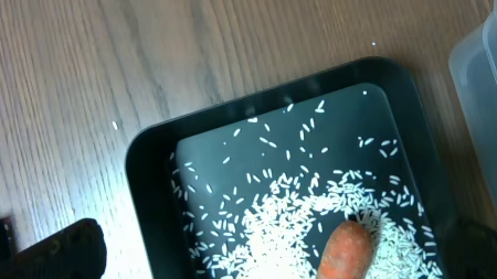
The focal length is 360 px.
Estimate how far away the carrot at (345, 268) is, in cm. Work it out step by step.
Physical span ≈ 2.8 cm
Edge pixels: (321, 261), (364, 275)
Span in the image = √((364 − 321)² + (275 − 261)²) = 45 px
Distance from the camera = focal length × physical span / span in the image = 360 × 2.8 / 45 = 22.4 cm
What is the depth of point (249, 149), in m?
0.26
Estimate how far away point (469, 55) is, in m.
0.24
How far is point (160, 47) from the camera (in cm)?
27.4
